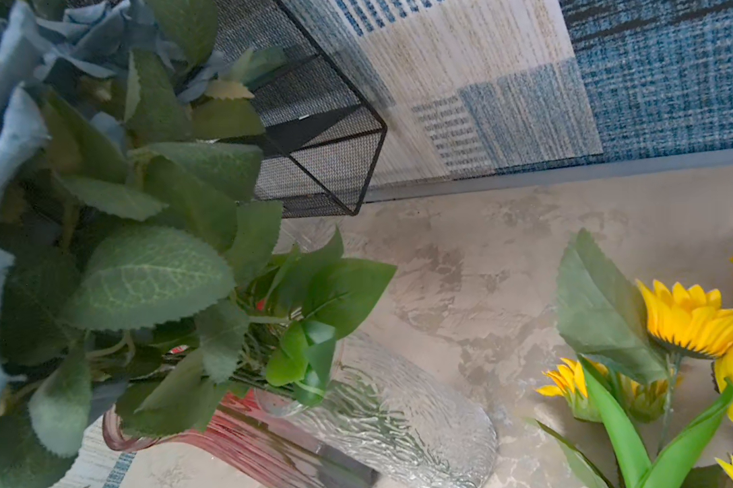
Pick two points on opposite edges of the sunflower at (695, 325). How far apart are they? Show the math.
Physical size ≈ 3.8 cm
Edge pixels: (689, 354), (703, 290)
Apparent size = √((703 - 689)² + (354 - 290)²) = 66 px
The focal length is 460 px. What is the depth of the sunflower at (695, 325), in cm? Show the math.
Distance = focal length · physical size / apparent size = 460 · 3.8 / 66 = 26.5 cm
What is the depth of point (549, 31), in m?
0.40
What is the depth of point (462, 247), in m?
0.52
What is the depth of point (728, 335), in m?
0.27
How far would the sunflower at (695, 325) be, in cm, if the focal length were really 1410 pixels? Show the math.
Distance = focal length · physical size / apparent size = 1410 · 3.8 / 66 = 81.2 cm
